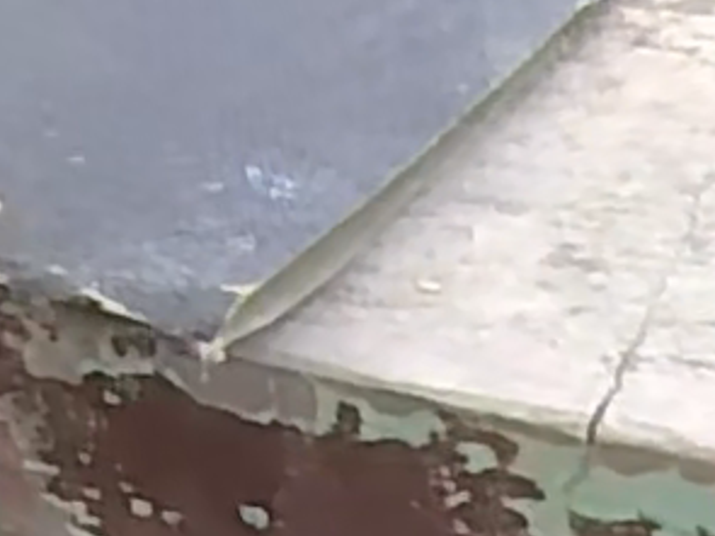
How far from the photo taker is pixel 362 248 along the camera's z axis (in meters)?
0.234

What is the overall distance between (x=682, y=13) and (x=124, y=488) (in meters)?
0.137

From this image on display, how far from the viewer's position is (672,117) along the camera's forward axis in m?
0.264

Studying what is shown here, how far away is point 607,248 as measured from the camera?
0.233m

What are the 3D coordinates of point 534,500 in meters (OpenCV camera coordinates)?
(0.023, 0.031, 0.210)

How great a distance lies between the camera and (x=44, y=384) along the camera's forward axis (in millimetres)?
234

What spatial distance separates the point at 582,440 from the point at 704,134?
0.076 m

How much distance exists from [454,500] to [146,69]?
3.61 inches

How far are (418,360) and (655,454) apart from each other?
33 mm

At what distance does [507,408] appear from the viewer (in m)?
0.205

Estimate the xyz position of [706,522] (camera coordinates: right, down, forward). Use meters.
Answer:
(0.043, 0.032, 0.201)

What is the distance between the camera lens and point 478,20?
0.905ft

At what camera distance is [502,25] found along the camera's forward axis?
0.274 meters

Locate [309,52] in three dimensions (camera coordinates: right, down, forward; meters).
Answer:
(-0.008, -0.036, 0.268)

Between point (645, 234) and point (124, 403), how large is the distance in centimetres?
8.0

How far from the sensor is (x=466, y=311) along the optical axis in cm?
22.1

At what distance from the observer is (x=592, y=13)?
296 millimetres

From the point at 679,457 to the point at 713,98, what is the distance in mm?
89
